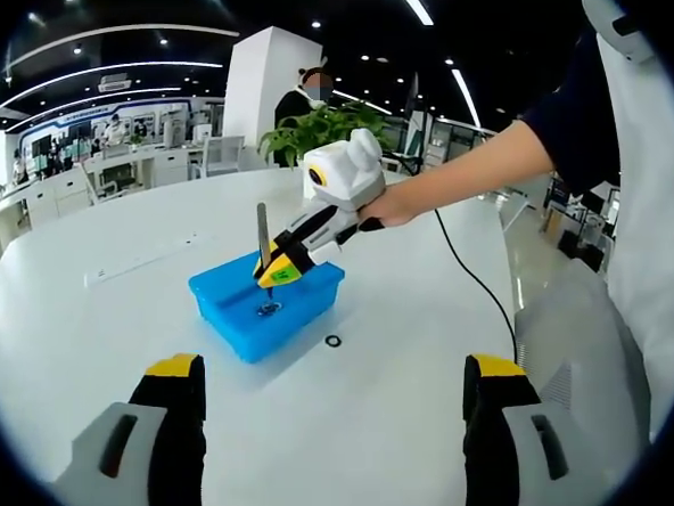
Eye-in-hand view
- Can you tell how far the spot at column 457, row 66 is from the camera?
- Around 2.742 meters.
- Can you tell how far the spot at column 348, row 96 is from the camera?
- Around 4.726 meters.
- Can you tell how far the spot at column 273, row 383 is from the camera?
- Around 0.208 meters.
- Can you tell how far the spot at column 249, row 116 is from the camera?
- Around 2.790 meters.
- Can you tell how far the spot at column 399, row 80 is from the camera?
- Around 4.019 meters.
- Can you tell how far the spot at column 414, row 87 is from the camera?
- Around 1.532 meters.
